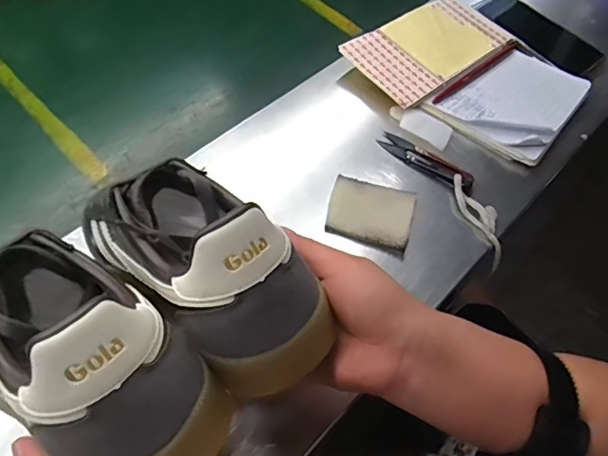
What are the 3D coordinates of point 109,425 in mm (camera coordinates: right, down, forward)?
(-76, 79, 222)

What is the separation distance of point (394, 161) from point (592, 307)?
0.933 metres

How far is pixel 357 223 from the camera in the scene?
45.6 cm

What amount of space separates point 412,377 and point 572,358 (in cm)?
12.3

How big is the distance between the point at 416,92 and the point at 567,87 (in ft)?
0.573

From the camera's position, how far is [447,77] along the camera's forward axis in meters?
0.545

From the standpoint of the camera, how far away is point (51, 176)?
20.95 inches

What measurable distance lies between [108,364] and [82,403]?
1.7cm

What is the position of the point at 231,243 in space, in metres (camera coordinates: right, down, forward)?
(-0.032, 0.007, 0.240)

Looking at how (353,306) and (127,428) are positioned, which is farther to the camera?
(353,306)

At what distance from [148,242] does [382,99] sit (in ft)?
1.082

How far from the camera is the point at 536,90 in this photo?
566 millimetres

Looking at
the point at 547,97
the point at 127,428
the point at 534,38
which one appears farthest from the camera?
the point at 534,38

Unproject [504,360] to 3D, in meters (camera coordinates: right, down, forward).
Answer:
(0.118, 0.078, 0.295)

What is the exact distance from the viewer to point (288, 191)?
484mm

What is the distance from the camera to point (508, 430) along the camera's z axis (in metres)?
0.285

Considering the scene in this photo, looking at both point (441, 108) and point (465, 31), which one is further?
point (465, 31)

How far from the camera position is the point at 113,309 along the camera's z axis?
0.731 ft

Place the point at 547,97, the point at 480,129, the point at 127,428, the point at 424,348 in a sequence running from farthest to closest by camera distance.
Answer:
the point at 547,97 > the point at 480,129 > the point at 424,348 > the point at 127,428

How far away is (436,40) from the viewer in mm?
577

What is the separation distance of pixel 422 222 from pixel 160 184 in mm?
249

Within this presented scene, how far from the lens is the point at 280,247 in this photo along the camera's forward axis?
25.6 centimetres

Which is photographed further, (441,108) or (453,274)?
(441,108)
